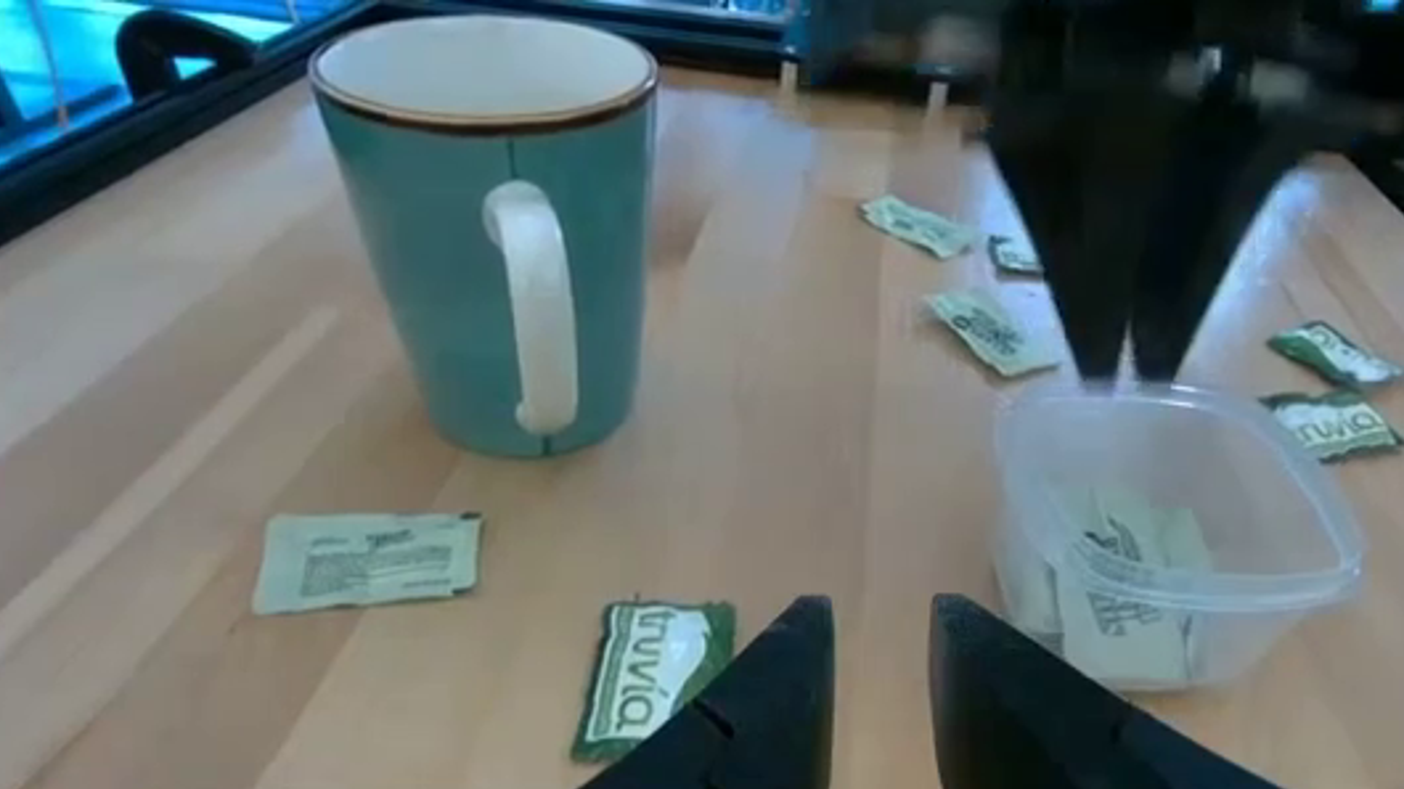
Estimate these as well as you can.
The distance of the mug located at (491, 234) from the sachets located at (366, 562) is about 105 mm.
Judging from the image, the sachets are about 63 mm long.
In this image, the depth of the sachets is roughly 254 mm.
Looking through the camera, the mug is about 225 mm away.
